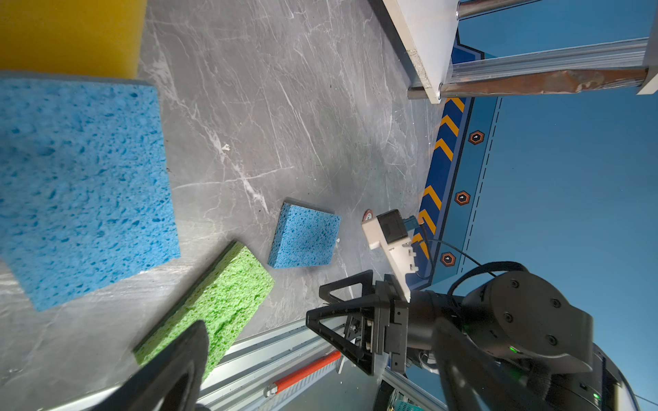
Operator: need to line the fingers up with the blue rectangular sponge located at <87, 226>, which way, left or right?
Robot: Confirmed: left.
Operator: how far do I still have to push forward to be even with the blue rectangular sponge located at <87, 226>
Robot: Estimated 51 mm.
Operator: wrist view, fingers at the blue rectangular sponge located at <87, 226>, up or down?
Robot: Shift up.
